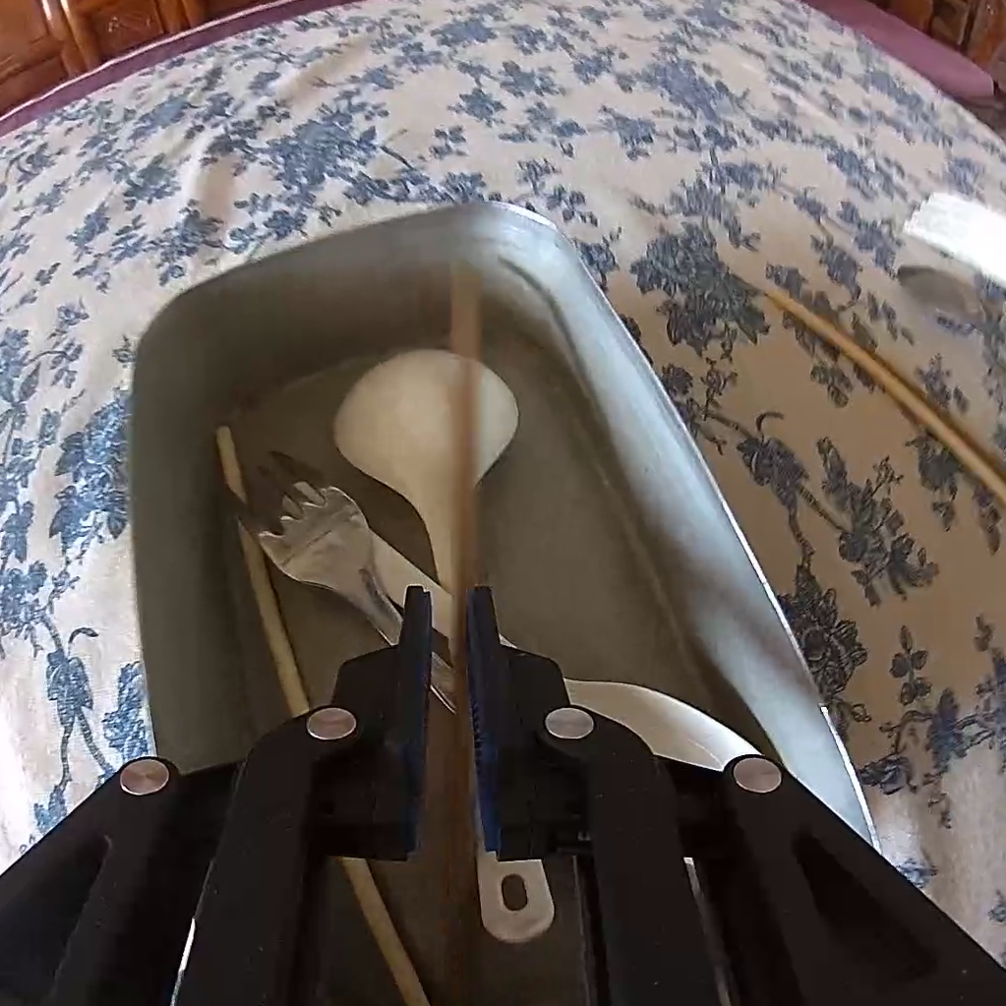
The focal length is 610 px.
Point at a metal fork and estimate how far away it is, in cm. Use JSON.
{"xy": [316, 534], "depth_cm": 15.4}
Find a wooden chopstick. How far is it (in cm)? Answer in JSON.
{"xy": [278, 640], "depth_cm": 15.6}
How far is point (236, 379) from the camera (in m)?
0.18
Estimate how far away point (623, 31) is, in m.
0.36
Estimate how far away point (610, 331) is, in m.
0.14
